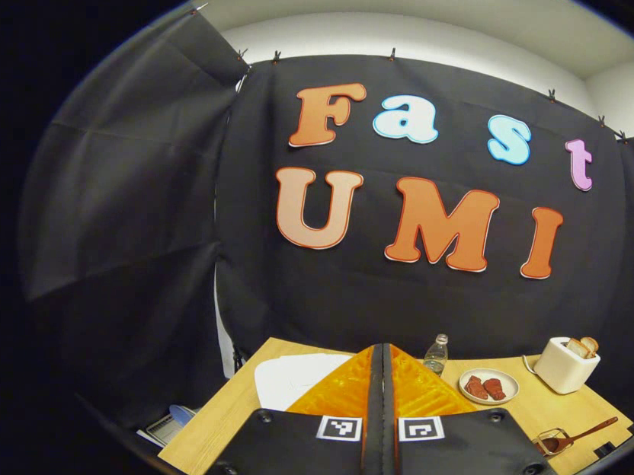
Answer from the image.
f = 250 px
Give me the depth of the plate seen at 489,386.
The camera is 440 mm from the plate seen at 489,386.
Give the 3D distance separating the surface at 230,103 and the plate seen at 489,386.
That's roughly 1485 mm.
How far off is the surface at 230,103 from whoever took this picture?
I'd say 850 mm.
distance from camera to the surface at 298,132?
I'd say 789 mm.
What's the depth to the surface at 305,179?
About 782 mm from the camera.
